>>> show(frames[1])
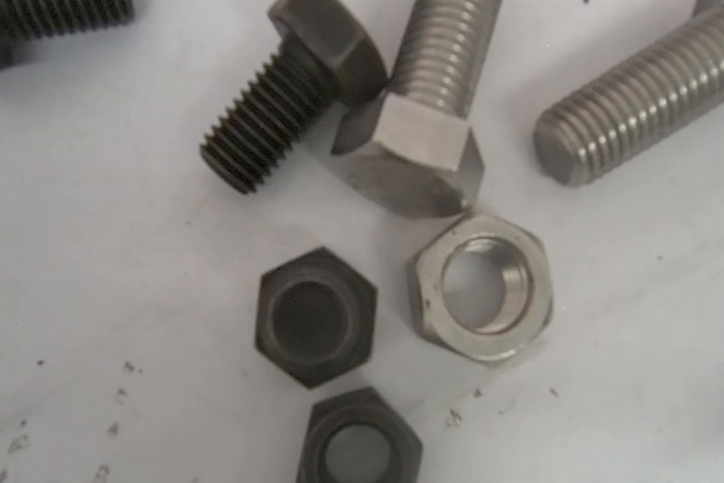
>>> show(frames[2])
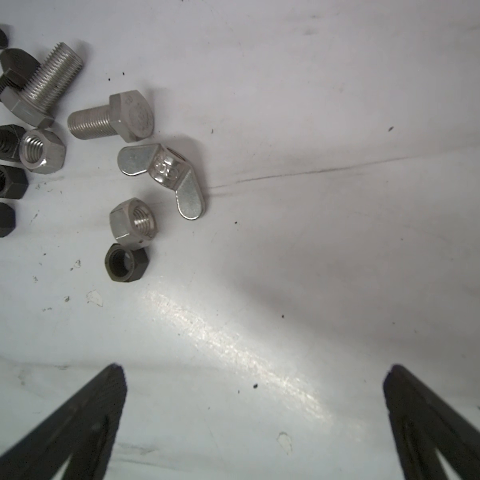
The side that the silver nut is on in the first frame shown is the right.
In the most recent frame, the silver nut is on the left.
